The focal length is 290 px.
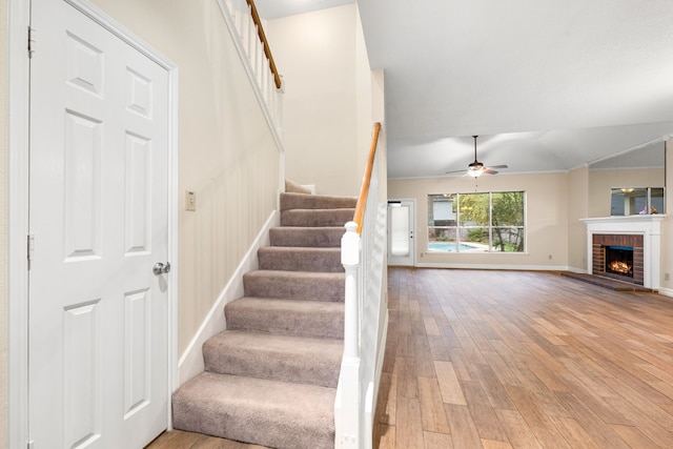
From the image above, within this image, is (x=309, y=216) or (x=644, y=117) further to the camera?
(x=644, y=117)

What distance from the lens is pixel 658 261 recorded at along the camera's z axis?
16.4 feet

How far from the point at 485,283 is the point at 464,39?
485 centimetres

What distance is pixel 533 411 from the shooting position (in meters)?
1.84

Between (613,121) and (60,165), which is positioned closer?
(60,165)

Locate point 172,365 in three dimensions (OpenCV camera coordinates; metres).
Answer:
(-0.92, 0.80, 1.63)

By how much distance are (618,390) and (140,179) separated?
338 centimetres

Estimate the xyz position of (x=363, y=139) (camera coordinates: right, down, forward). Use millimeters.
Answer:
(396, -1258, 4273)

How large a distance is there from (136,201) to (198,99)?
83cm

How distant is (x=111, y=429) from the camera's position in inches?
51.6

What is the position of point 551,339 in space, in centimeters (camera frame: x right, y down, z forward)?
(225, 120, 302)

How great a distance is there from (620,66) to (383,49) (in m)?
2.45

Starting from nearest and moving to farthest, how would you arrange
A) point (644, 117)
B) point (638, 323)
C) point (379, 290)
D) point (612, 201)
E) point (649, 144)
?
point (379, 290), point (638, 323), point (644, 117), point (649, 144), point (612, 201)

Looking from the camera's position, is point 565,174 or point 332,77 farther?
point 565,174

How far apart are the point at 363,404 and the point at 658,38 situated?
3.82 meters

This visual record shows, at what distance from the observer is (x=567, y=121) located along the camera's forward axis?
4371 millimetres

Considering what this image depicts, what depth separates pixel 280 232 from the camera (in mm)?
2797

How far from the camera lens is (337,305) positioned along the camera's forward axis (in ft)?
6.73

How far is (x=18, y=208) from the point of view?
3.21ft

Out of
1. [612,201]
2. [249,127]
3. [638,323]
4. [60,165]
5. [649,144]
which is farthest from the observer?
[612,201]

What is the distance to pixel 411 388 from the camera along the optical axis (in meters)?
2.10

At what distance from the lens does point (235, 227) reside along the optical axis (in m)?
2.26

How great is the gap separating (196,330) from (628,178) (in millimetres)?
8506
